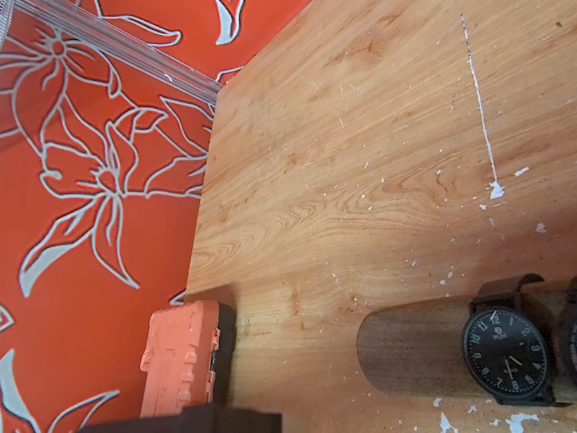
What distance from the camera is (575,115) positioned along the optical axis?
28.2 centimetres

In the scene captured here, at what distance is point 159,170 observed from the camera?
79.4 cm

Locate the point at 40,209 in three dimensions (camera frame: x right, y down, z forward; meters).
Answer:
(-0.384, -0.009, 0.668)

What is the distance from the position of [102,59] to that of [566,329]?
80.8 cm

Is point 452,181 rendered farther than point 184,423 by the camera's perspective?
Yes

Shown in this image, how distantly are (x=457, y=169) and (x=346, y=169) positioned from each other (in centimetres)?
13.1

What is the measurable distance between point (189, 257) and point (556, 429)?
64.0 cm

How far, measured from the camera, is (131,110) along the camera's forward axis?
0.786 m

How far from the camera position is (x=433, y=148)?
361mm

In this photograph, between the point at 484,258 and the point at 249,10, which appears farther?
the point at 249,10

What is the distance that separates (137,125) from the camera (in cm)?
78.7

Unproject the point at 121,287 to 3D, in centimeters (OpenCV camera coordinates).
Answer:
(-28.2, 11.3, 71.9)

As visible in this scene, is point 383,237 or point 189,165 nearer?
point 383,237

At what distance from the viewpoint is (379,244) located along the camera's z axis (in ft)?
1.213

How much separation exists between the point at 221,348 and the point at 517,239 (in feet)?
1.091

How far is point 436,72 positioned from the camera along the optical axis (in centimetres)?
39.3

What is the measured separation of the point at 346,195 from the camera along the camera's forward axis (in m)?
0.427

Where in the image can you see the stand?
(406, 348)
